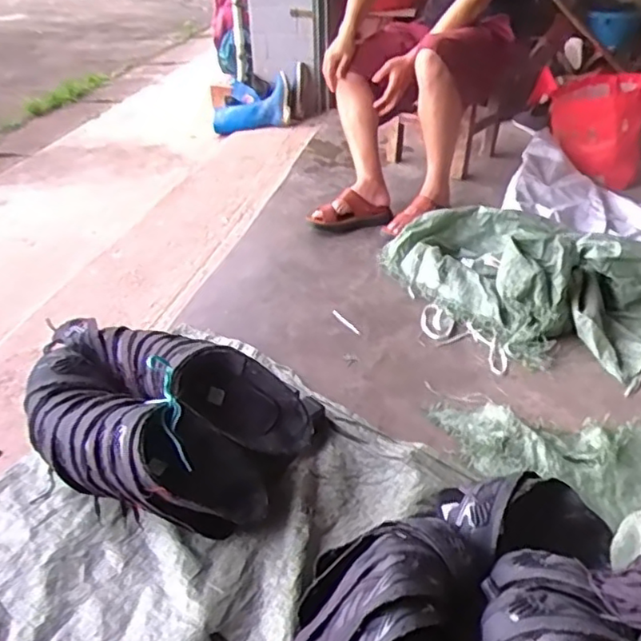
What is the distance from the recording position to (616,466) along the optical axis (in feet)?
3.69

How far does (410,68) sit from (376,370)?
3.368 ft

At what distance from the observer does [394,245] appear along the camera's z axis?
173.0 cm

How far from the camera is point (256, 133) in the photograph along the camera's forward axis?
2598 millimetres

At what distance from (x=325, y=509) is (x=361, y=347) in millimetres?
469

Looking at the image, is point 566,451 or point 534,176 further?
point 534,176

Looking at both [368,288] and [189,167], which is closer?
[368,288]

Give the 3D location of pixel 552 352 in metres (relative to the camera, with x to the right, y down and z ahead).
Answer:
(0.516, 0.072, 1.394)

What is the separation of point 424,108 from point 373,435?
3.352ft

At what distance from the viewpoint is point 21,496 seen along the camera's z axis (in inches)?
41.00

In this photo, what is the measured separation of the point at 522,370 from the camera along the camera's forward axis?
1378 millimetres

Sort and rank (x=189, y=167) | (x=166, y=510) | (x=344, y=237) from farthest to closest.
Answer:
(x=189, y=167), (x=344, y=237), (x=166, y=510)

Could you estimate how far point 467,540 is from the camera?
35.02 inches

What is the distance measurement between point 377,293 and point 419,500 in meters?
0.70

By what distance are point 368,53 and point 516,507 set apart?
1.53m

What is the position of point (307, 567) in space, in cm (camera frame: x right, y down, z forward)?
(-1.9, 36.2, 91.7)

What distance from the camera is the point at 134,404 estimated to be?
96.8cm

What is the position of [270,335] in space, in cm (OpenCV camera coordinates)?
(-11.4, 3.4, 143.5)

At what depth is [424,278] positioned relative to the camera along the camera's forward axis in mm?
1583

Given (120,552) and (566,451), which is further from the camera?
(566,451)

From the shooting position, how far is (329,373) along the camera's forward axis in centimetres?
135.4

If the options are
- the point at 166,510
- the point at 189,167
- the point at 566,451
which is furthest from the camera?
the point at 189,167

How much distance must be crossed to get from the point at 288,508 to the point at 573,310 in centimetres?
82.0
